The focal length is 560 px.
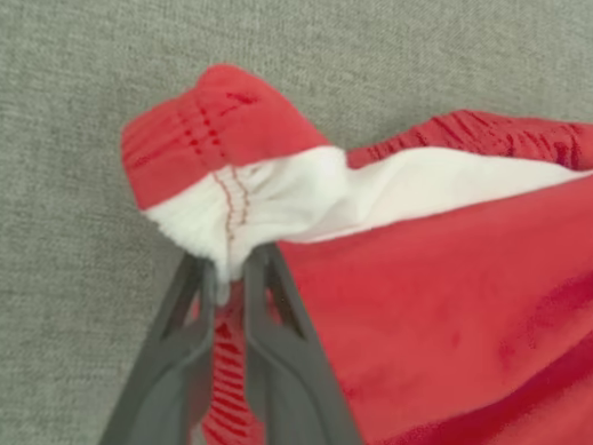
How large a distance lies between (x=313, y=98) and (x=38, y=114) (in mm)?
67

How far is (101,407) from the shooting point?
117 millimetres

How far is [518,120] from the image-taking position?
0.17 metres

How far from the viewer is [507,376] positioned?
0.500 ft

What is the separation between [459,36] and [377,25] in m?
0.03

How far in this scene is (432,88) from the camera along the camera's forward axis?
0.16 meters

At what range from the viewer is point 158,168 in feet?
0.29

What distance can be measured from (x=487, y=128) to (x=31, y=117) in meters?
0.12

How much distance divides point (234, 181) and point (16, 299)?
0.178 feet

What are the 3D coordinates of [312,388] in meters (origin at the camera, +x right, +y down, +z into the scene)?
(0.002, 0.020, 0.071)

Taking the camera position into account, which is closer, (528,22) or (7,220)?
(7,220)

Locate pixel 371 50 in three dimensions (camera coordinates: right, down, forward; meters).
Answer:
(0.020, -0.046, 0.152)

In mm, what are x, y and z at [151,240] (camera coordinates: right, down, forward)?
(-32, 4, 121)

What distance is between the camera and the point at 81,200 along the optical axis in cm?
11.3

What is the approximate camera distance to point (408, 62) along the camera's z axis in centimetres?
15.9

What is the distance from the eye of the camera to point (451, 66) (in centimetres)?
16.7

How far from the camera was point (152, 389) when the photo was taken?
0.07 meters

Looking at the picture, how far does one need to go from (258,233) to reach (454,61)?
0.10 meters

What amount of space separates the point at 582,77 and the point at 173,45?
0.14 meters
